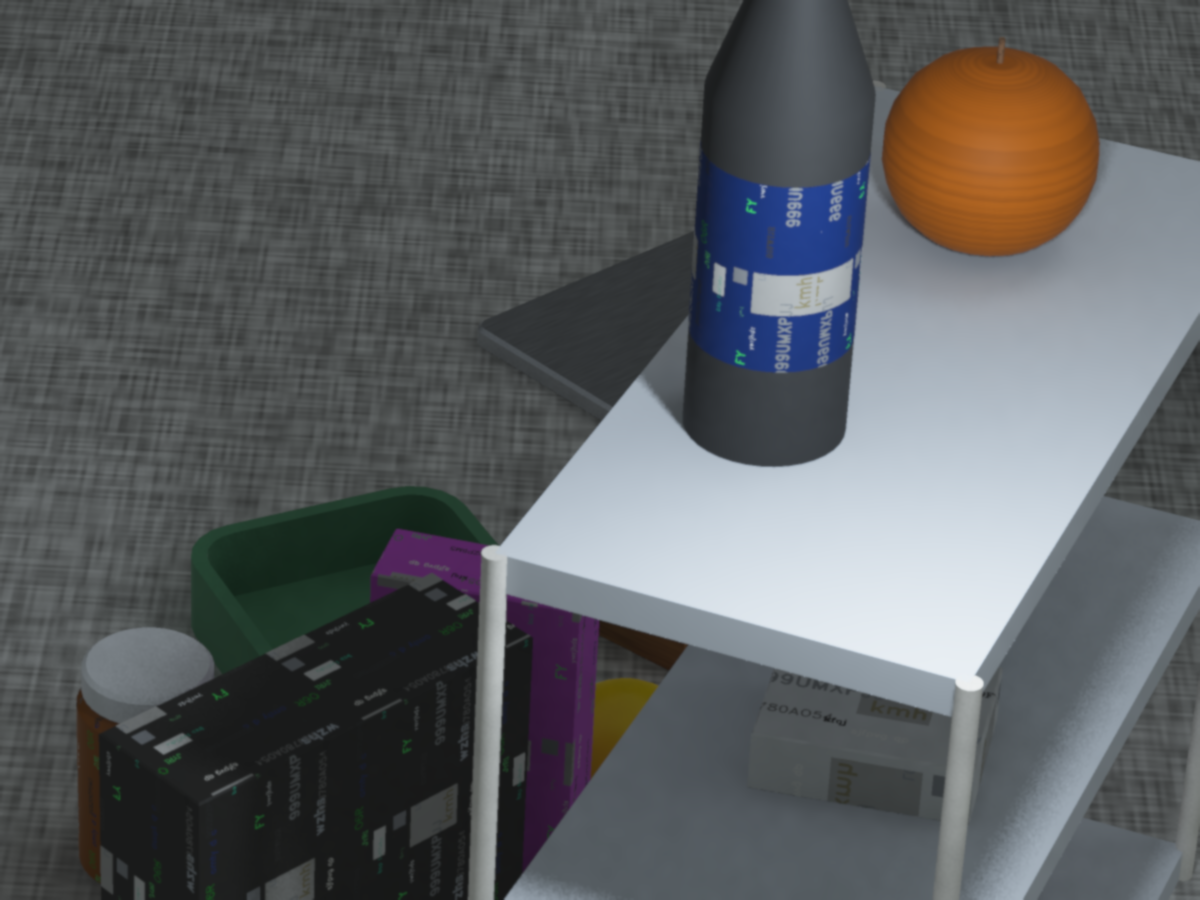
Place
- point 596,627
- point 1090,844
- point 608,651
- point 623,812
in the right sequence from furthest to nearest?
point 608,651 > point 1090,844 > point 596,627 > point 623,812

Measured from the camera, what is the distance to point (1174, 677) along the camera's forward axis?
2167 mm

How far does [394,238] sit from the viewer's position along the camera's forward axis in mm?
2484

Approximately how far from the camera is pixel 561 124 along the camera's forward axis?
2.602 metres

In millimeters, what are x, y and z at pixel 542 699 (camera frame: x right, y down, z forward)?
(-24, 103, 1891)

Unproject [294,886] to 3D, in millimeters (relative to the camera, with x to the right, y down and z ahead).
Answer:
(-118, 168, 1769)

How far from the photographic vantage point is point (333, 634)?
1804 millimetres

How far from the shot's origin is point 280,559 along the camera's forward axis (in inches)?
85.99

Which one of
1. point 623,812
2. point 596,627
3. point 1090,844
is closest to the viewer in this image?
point 623,812

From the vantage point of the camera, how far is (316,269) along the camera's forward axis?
2452mm

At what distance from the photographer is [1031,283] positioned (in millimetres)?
1771

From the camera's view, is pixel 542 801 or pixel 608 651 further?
pixel 608 651

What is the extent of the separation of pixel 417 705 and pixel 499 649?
16.9cm

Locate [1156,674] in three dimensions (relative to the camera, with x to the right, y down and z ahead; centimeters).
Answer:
(22.6, 9.1, 186.1)

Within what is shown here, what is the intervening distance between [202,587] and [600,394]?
289mm

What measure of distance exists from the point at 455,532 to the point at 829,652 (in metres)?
0.650

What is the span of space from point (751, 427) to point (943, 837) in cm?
16.9

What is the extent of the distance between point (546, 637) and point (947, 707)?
0.352 m

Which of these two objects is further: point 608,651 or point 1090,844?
point 608,651

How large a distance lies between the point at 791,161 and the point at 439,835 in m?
0.371

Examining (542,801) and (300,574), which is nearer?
(542,801)

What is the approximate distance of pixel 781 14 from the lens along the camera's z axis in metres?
1.569

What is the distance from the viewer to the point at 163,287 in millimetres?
2429
